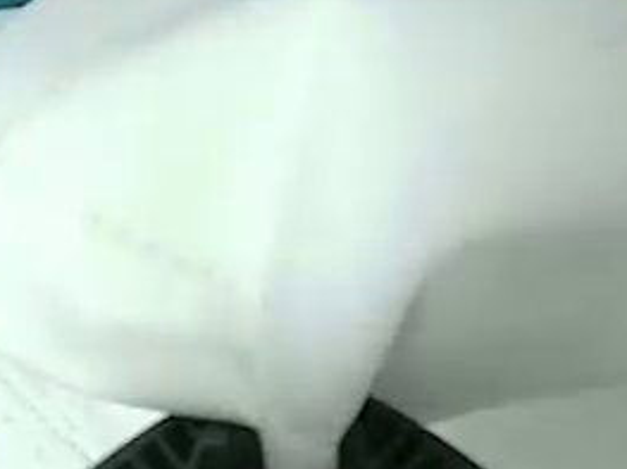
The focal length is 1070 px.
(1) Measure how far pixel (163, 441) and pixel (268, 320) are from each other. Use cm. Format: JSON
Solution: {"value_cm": 1.8}
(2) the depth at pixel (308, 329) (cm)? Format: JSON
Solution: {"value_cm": 12.4}
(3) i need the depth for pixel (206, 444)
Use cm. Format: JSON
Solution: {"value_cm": 11.7}
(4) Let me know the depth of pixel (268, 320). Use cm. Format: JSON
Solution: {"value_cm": 12.5}
